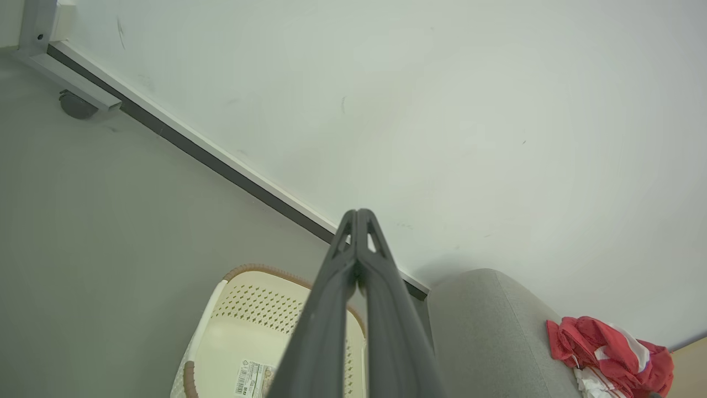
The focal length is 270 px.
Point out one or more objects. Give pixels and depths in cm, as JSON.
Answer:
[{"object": "basket", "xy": [249, 325], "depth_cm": 51.4}, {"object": "clothing", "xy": [601, 345], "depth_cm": 50.9}]

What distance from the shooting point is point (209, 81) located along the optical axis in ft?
1.854

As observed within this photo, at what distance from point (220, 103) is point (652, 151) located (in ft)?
3.469

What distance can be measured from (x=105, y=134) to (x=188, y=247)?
0.997ft

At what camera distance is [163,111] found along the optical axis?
59.5cm

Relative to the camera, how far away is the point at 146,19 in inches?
19.61

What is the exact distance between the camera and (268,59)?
0.543 meters

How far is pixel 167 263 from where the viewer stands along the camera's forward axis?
1.565 feet

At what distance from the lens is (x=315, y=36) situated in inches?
20.49

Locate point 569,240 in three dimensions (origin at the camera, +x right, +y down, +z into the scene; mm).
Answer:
(654, 85, 796)

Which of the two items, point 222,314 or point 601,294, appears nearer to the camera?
point 222,314

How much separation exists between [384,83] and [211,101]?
0.385m

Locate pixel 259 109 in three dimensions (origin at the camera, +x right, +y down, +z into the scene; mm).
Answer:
(-215, -235, 599)

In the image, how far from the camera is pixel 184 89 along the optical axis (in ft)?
1.883

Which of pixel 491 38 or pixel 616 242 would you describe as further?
pixel 616 242

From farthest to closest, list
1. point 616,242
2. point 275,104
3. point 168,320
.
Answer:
point 616,242 → point 275,104 → point 168,320

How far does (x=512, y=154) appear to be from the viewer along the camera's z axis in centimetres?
65.1

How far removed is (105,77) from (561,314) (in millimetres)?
1556
